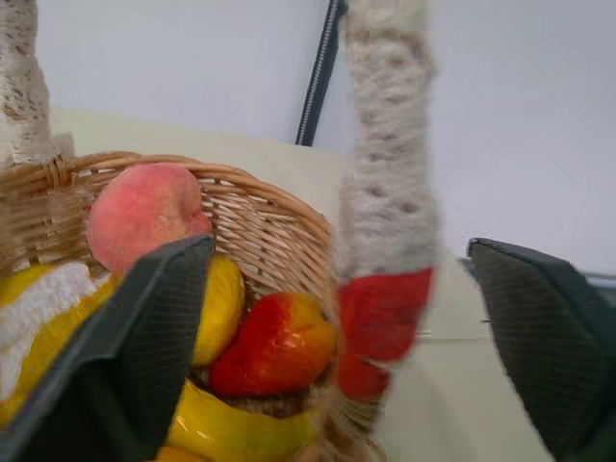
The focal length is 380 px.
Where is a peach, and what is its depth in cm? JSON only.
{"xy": [148, 209], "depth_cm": 19.6}
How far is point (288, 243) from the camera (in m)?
0.24
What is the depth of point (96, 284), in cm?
21.6
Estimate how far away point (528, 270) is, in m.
0.07
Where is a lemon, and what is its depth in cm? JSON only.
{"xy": [225, 291], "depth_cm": 21.5}
